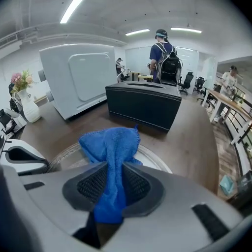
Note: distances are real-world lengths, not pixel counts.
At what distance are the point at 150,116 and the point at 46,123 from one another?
0.432m

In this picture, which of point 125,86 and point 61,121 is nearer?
point 125,86

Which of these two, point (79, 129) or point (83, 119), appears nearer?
point (79, 129)

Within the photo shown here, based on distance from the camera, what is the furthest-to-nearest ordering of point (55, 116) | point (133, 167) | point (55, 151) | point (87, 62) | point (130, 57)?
point (130, 57)
point (55, 116)
point (87, 62)
point (55, 151)
point (133, 167)

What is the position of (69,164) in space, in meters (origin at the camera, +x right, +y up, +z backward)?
(-0.114, -0.081, -0.117)

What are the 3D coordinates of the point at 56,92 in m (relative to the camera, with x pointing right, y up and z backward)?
(-0.205, 0.101, -0.152)

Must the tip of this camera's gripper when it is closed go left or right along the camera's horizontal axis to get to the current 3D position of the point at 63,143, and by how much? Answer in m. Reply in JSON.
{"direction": "left", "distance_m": 0.149}

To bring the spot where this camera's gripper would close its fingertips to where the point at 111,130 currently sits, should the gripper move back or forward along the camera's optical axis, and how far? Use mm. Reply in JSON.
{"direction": "forward", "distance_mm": 26}

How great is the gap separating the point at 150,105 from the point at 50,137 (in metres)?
0.327

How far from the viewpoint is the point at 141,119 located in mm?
215

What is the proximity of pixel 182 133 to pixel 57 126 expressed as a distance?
426mm

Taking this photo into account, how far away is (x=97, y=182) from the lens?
74mm

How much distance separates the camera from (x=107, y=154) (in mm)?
108

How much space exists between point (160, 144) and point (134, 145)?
0.256ft

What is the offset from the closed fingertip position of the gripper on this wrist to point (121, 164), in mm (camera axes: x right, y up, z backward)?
(16, -5, -1)

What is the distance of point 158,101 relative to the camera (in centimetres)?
16.0

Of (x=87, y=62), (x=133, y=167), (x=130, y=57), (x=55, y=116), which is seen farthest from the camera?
(x=130, y=57)

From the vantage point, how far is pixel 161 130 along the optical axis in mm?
198

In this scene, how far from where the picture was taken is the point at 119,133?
0.128m

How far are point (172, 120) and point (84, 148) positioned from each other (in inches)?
7.89

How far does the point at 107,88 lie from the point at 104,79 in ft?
0.388

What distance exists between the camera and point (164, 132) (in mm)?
194

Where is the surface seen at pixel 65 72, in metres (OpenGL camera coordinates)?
(-0.177, 0.162, -0.149)

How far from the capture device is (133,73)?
139.47 inches

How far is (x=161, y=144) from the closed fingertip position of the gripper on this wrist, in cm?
12.3

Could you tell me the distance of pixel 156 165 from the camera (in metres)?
0.123
